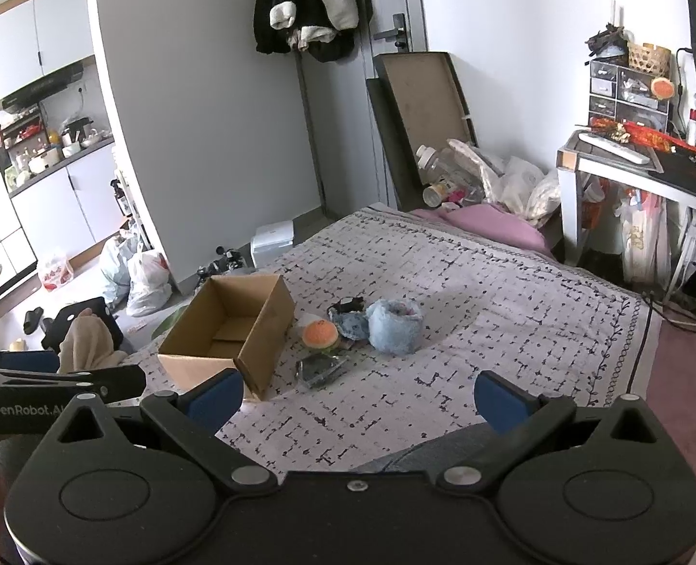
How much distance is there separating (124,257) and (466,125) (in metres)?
1.601

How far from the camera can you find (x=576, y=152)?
53.0cm

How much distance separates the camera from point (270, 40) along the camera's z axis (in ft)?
4.192

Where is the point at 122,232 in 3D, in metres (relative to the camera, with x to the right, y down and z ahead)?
(-1.216, -0.269, 1.663)

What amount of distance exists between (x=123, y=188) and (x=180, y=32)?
2.584 feet

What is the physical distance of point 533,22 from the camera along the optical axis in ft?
2.453

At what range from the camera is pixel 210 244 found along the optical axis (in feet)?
5.373

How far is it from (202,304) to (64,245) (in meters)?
2.299

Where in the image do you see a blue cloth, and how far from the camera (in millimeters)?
(353, 325), 549 millimeters

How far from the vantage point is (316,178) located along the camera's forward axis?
6.308 feet

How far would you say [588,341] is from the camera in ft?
1.509

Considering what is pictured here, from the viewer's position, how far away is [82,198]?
197.7 centimetres

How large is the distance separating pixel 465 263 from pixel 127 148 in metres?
1.340

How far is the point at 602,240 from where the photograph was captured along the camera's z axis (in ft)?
3.003

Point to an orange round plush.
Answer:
(319, 335)

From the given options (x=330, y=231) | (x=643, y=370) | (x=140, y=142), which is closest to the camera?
(x=643, y=370)

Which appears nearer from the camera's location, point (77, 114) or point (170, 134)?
point (170, 134)

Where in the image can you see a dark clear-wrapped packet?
(321, 370)

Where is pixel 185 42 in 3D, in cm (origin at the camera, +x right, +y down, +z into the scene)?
(-68.8, -100.5, 115.3)

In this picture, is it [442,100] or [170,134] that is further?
[170,134]
